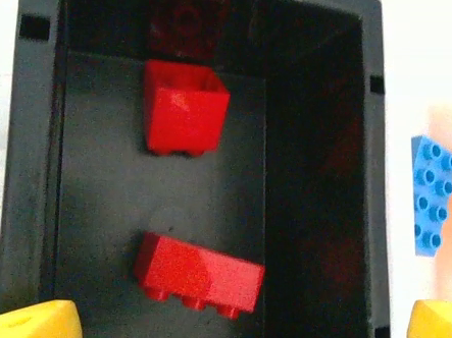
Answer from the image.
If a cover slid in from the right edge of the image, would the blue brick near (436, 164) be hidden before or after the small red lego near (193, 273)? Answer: before
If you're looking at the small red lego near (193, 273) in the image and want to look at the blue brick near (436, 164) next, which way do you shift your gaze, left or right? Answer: right
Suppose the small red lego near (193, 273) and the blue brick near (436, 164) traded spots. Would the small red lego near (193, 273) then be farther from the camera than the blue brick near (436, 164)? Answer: yes
